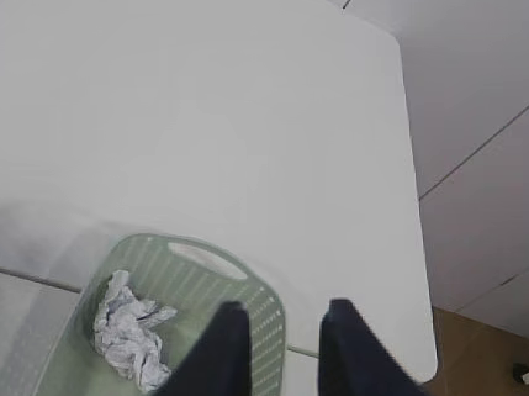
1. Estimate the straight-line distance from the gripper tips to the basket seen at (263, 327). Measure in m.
0.376 m
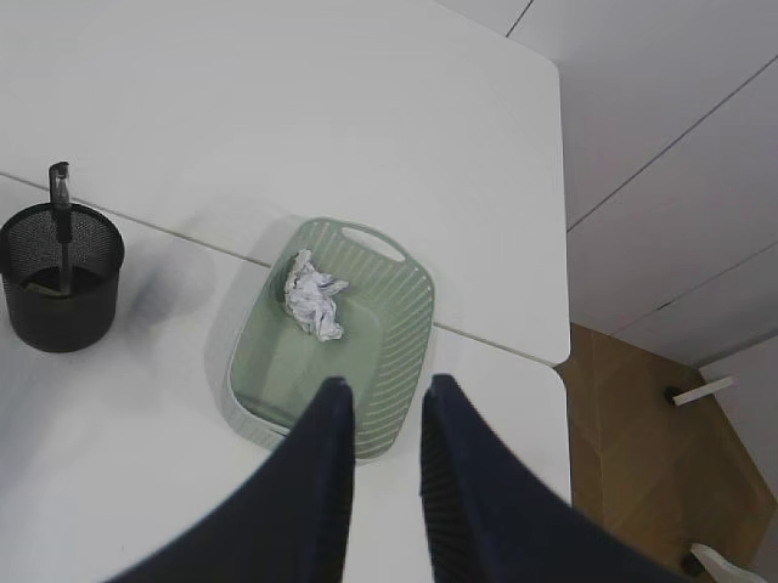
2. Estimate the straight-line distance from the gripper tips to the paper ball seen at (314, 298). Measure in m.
0.442 m
